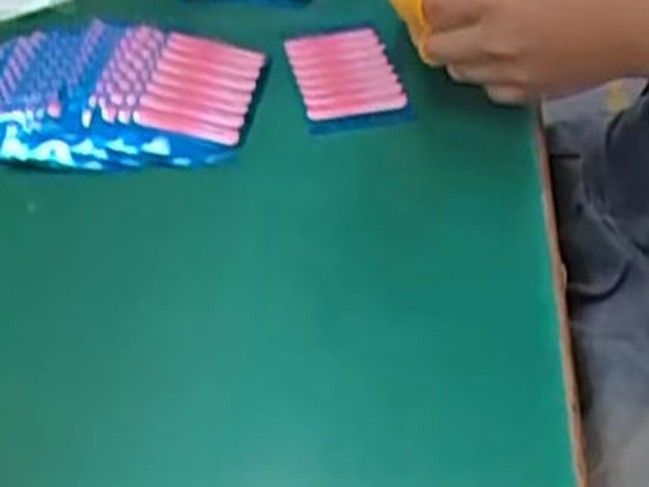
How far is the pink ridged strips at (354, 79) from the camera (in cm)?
59.1
